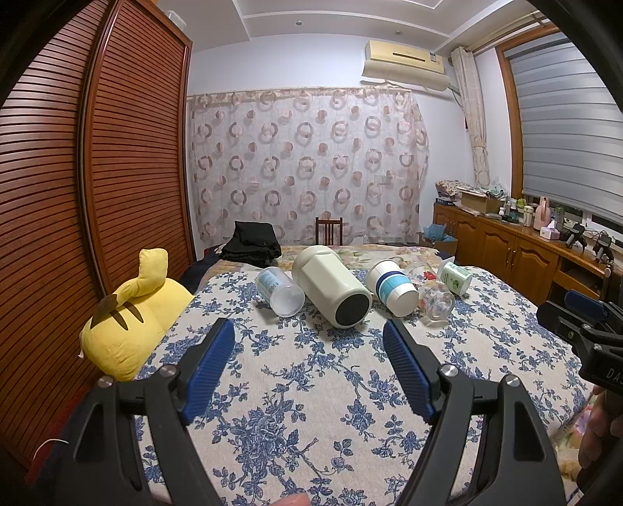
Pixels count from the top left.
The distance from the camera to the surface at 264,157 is 78.0 inches.
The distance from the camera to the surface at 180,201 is 44.5 inches.
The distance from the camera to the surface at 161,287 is 23.5 inches.
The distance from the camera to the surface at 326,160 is 79.4 inches.
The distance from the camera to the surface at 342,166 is 80.1 inches.
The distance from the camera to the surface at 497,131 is 55.6 inches.
